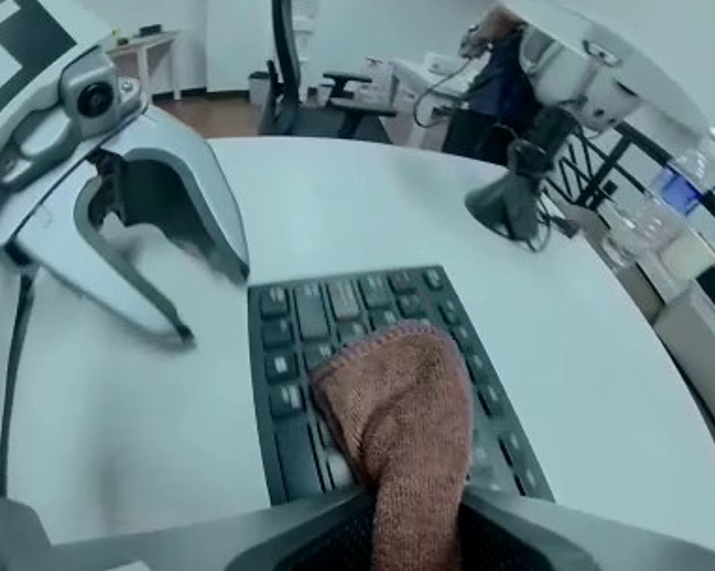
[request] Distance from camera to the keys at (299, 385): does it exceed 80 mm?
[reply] Yes
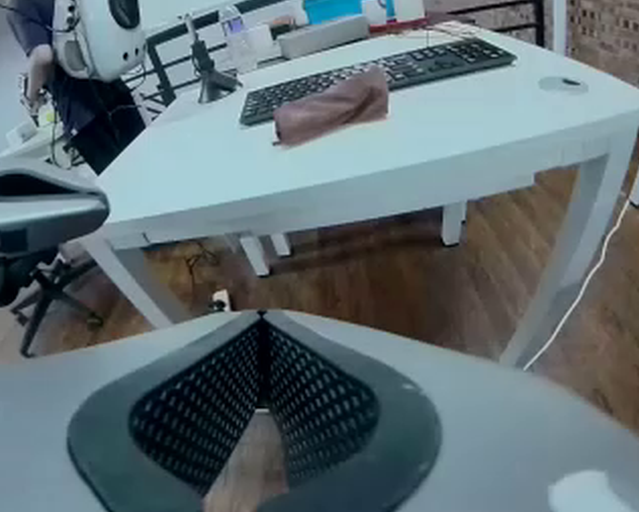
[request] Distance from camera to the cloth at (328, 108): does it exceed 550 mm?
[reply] No
